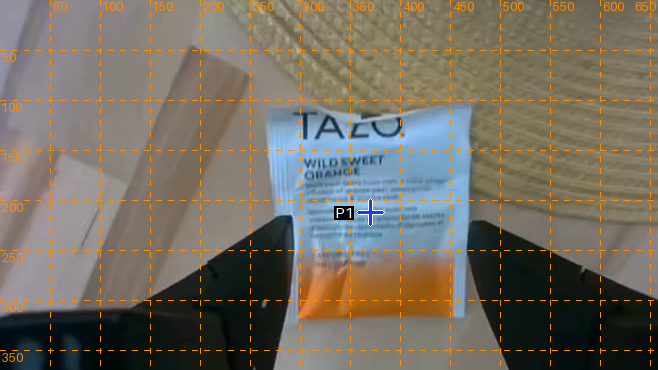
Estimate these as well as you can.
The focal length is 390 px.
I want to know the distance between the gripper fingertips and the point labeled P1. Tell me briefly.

2.1 cm from the fingertips.

